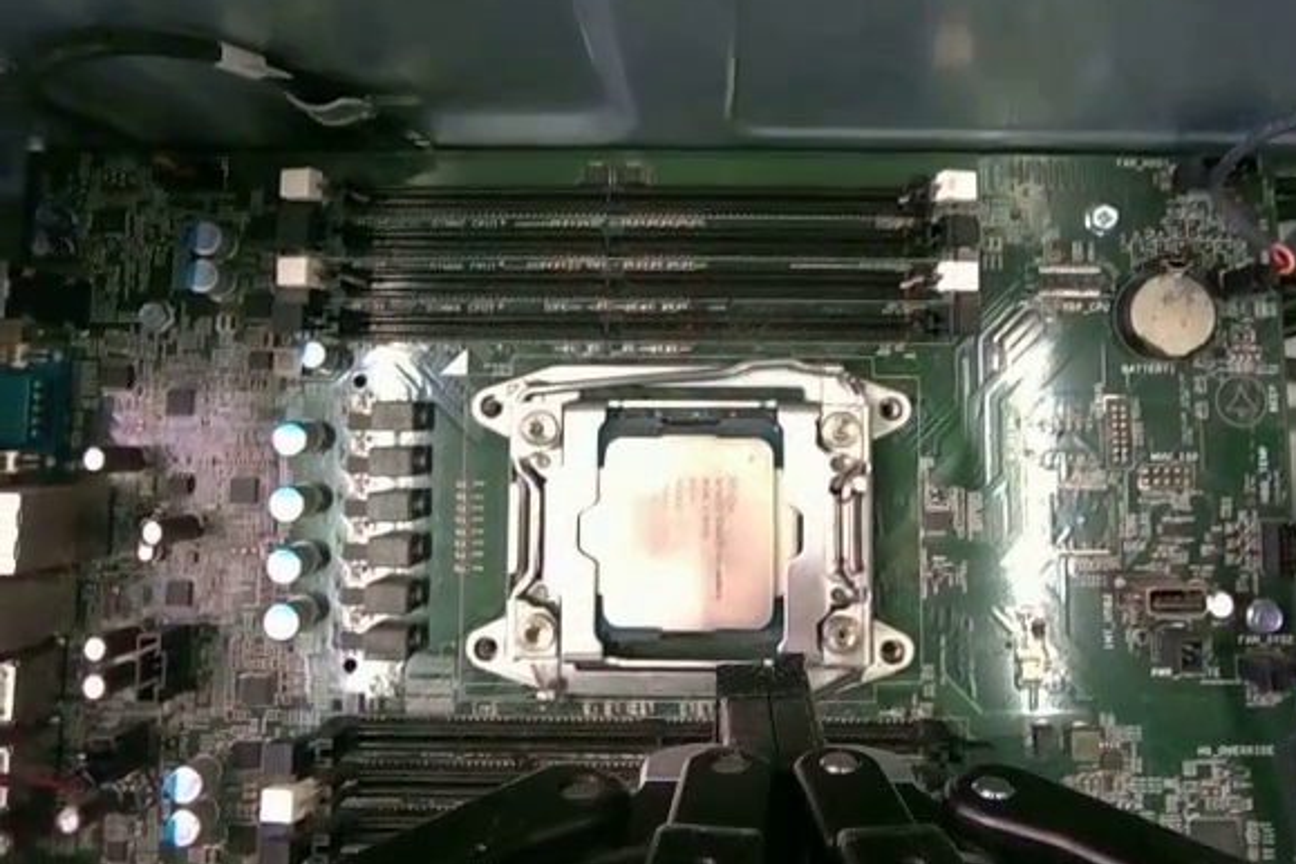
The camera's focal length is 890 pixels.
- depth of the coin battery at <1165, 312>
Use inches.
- The camera is 8.1 inches from the coin battery at <1165, 312>.
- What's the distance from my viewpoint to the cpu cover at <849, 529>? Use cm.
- Roughly 20.2 centimeters.
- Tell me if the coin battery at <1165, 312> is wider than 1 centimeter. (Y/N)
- Y
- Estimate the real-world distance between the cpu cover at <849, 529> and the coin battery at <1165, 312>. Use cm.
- About 9.0 centimeters.
